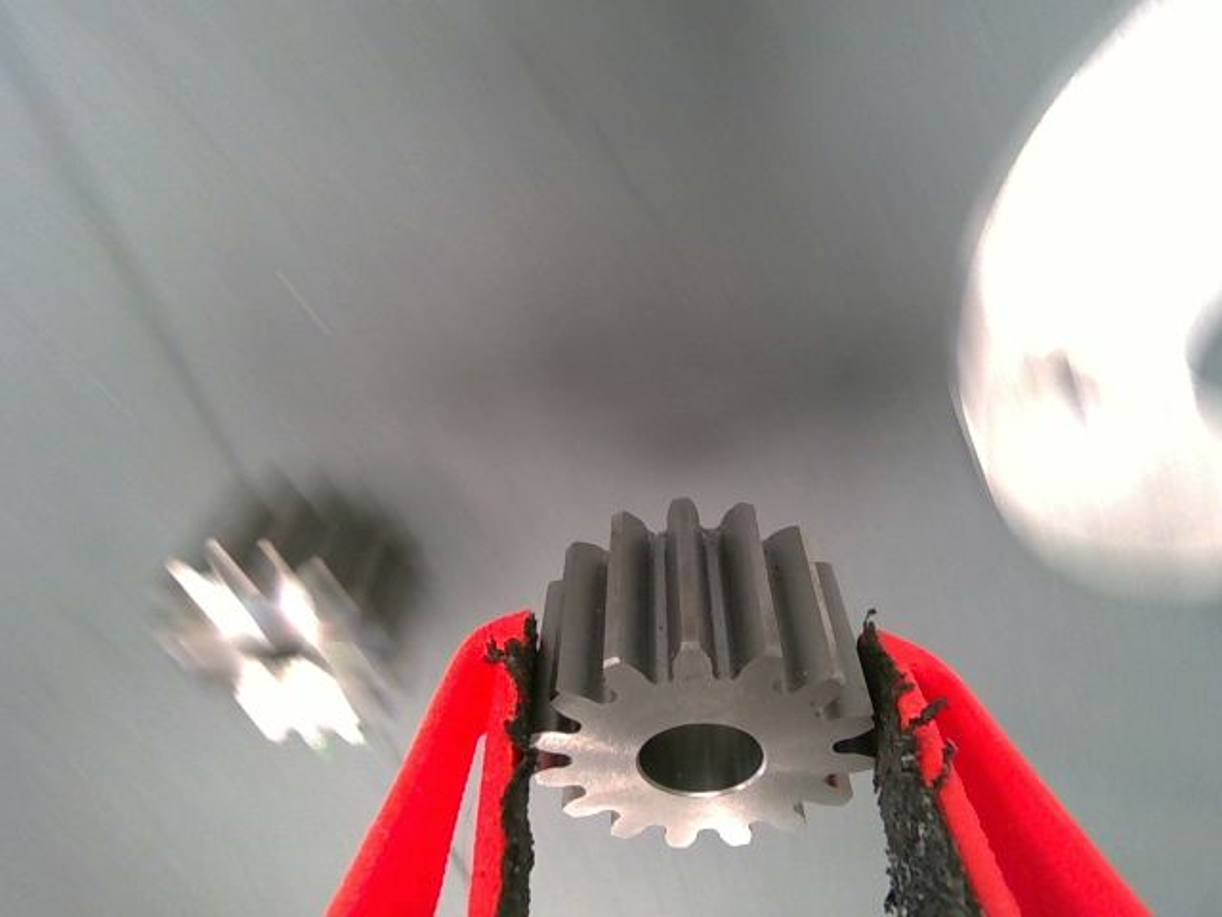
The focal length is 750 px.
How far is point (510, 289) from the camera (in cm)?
14.9
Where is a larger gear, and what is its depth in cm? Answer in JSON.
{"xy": [701, 702], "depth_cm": 8.2}
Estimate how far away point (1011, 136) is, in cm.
13.9
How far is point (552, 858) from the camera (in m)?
0.27
